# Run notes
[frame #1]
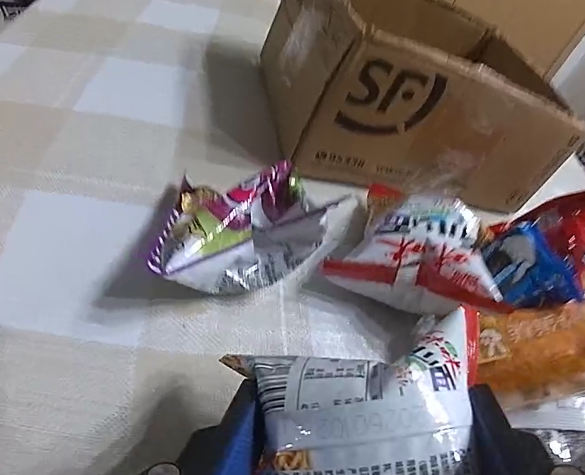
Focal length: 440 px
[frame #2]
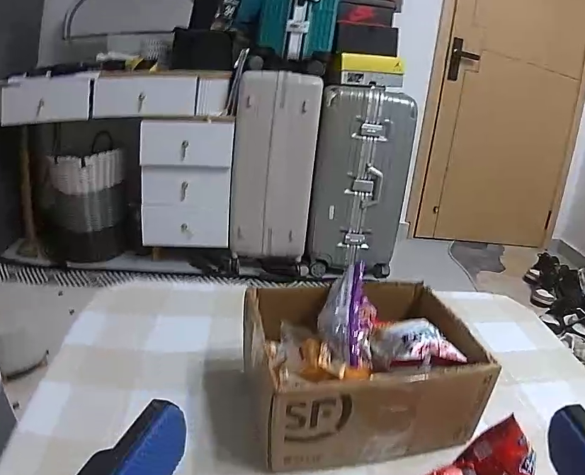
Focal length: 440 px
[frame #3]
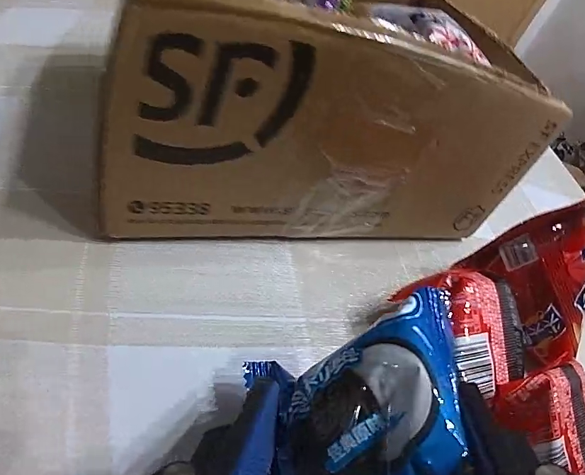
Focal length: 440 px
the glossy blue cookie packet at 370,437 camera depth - 8.5 cm
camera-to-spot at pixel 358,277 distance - 19.7 cm
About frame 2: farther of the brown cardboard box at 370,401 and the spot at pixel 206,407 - the spot at pixel 206,407
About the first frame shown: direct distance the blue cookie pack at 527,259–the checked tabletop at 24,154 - 33.4 cm
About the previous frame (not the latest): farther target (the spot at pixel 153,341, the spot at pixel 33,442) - the spot at pixel 153,341
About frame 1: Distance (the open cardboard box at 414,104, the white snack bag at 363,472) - 26.5 cm
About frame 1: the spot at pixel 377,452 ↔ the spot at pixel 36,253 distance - 20.7 cm
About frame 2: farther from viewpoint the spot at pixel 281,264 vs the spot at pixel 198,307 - the spot at pixel 281,264
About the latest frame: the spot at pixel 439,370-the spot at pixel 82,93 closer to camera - the spot at pixel 439,370
